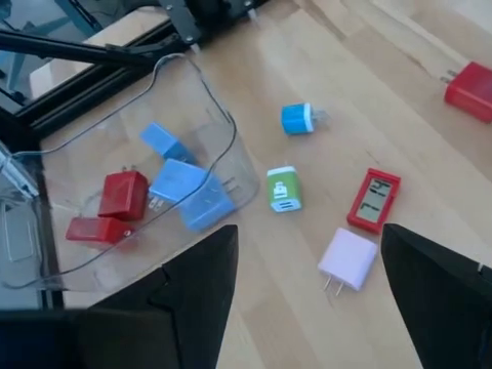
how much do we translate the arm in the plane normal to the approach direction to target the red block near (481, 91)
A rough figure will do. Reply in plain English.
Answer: Needs 8 inches to the right and 1 inch up to point at the red block near (481, 91).
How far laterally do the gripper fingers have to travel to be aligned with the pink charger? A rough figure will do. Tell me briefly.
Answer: About 2 inches to the right.
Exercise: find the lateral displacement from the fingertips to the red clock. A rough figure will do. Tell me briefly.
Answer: Estimate: 4 inches to the right.
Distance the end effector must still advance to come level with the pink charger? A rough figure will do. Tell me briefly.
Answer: Around 7 inches forward.
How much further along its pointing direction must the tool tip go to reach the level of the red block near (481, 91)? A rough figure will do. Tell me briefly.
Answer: Approximately 10 inches.
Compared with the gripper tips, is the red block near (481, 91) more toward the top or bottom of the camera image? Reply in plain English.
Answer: The red block near (481, 91) is nearer the top of the camera image than the gripper tips.
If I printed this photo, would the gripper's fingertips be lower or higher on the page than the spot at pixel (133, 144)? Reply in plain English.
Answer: In the photo, the gripper's fingertips appear lower than the spot at pixel (133, 144).
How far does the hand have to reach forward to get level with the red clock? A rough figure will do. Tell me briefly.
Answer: Roughly 9 inches.
